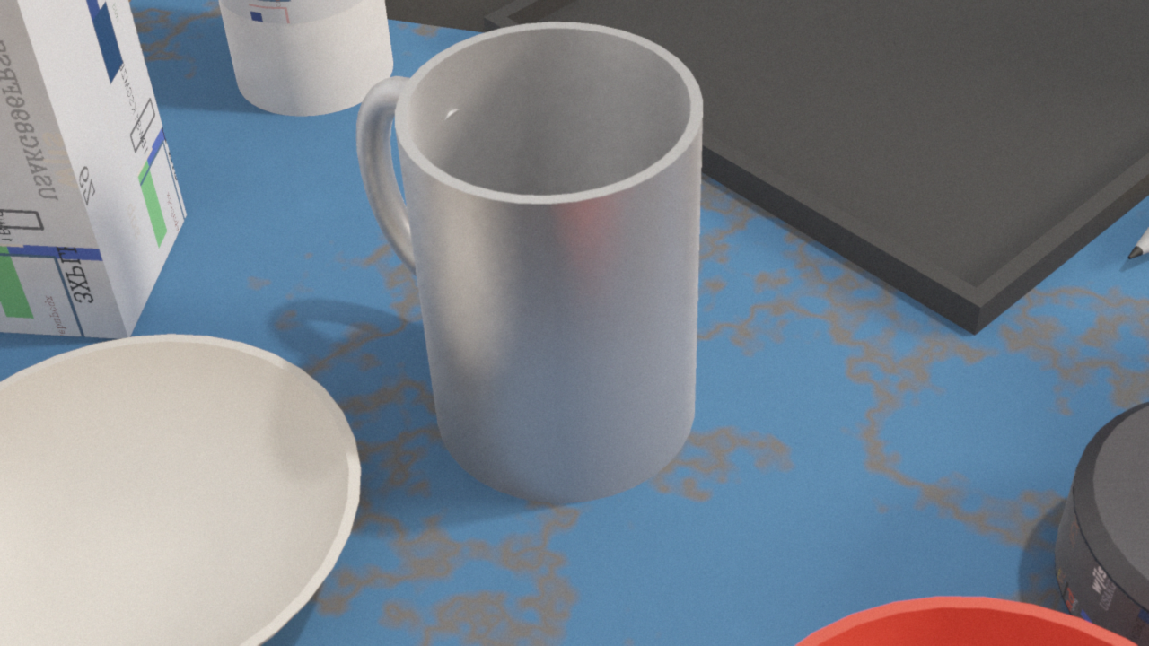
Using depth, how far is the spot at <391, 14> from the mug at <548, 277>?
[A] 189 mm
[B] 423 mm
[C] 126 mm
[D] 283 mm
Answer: D
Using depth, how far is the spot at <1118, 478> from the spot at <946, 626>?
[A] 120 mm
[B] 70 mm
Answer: B
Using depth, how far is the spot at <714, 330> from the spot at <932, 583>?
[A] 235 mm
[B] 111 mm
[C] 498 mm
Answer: B
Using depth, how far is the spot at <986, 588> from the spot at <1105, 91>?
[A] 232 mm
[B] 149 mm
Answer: A
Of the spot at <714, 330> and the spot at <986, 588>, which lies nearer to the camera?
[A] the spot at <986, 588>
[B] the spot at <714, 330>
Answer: A
